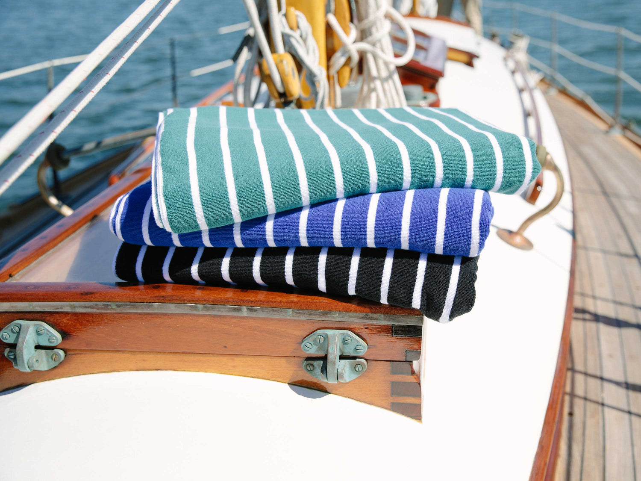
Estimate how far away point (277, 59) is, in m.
1.155
